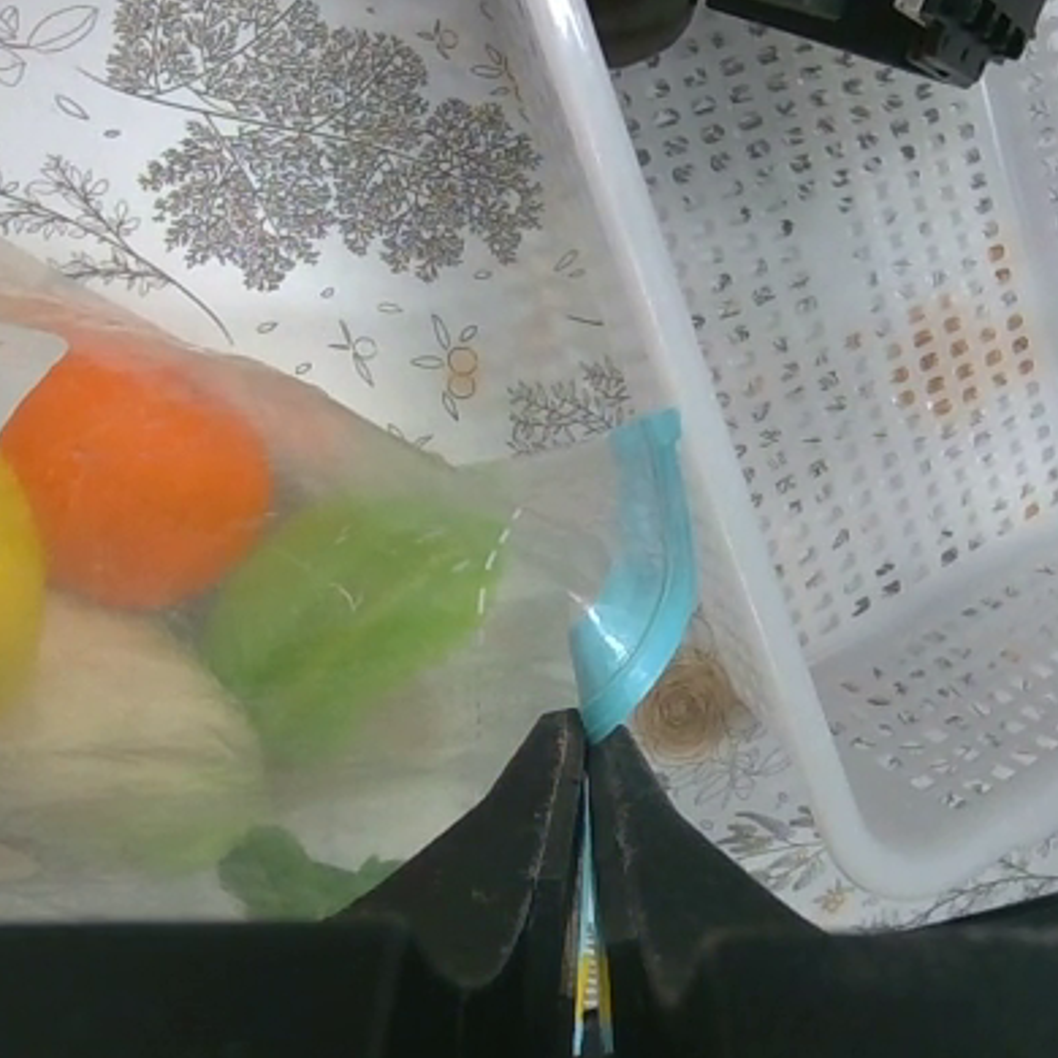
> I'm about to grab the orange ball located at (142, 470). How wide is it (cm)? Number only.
6.0
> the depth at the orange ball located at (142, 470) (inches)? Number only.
10.0
